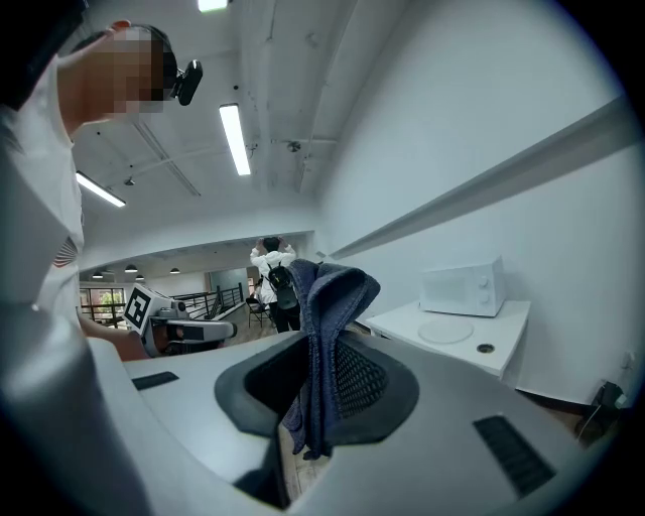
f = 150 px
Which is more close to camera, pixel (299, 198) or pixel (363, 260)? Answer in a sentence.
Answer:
Pixel (363, 260) sits closer.
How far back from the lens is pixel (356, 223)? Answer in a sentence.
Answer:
The camera is 2.07 m from pixel (356, 223).
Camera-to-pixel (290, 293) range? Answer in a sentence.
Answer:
That's 1.81 m.
